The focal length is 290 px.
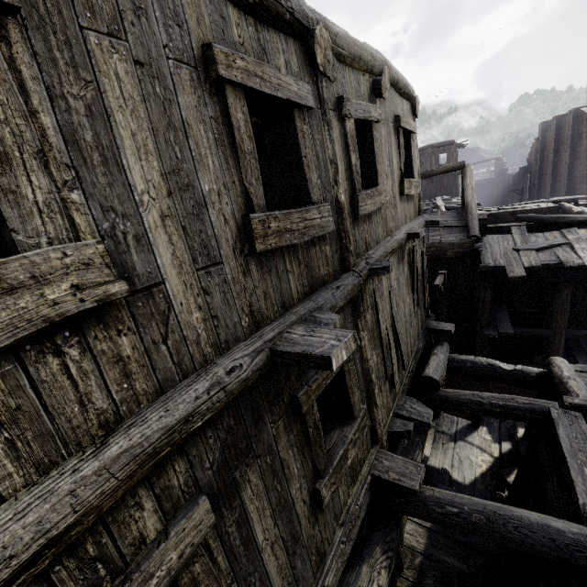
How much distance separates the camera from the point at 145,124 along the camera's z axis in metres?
1.64

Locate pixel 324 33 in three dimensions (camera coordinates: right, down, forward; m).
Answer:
(0.32, -2.74, 3.10)

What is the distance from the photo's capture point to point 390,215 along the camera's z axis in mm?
5207

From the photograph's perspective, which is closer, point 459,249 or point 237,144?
point 237,144

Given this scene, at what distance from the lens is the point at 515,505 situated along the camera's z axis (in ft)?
19.6

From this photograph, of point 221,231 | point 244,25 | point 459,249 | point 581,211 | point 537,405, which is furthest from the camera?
point 581,211

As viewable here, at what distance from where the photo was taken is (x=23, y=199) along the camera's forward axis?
1.17 meters

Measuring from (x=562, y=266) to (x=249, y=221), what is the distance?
1209 centimetres

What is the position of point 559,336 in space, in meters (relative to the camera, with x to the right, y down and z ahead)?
(9.66, 1.55, 10.64)

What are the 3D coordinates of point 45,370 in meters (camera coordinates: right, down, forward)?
(-1.06, 0.33, 1.25)

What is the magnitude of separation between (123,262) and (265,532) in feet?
7.80

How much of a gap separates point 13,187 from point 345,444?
3618mm

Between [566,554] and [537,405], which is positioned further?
[537,405]

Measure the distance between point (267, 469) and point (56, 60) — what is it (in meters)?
2.86

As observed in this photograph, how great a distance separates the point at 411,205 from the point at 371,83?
9.30ft

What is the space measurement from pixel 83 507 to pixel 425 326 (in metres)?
7.76

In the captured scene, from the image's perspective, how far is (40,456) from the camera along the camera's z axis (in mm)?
1232

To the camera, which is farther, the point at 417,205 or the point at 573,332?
the point at 573,332

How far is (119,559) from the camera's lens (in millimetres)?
1477

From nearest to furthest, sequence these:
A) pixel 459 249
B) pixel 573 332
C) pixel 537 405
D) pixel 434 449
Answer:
pixel 537 405 → pixel 434 449 → pixel 573 332 → pixel 459 249

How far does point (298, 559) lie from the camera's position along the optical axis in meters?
2.76

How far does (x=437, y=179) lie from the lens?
29641 mm

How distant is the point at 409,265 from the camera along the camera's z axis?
6.29m
